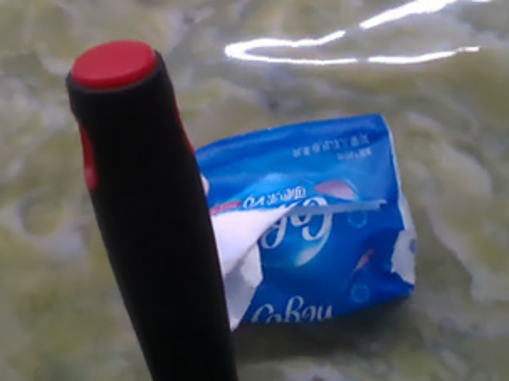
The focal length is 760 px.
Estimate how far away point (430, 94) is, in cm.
44.6
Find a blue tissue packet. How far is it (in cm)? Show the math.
Position in the image: (314, 167)
Edge pixels: (289, 126), (336, 317)
Apparent span = √((336 - 289)² + (317 - 126)²) = 197 px
Actual span ≈ 10.7 cm
Depth = focal length × actual span / apparent span = 760 × 10.7 / 197 = 41.3 cm
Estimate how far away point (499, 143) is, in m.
0.43
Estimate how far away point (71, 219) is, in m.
0.46
